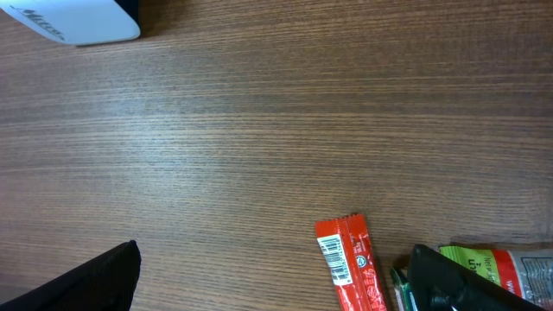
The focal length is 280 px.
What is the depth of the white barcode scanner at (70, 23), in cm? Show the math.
Physical span ≈ 8.9 cm
Edges: (22, 23), (139, 23)
Span in the image = 139 - 22 = 117 px
Depth = focal length * physical span / span in the image = 280 * 8.9 / 117 = 21.3 cm
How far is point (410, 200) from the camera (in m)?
0.187
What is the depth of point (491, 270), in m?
0.163
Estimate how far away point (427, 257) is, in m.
0.084
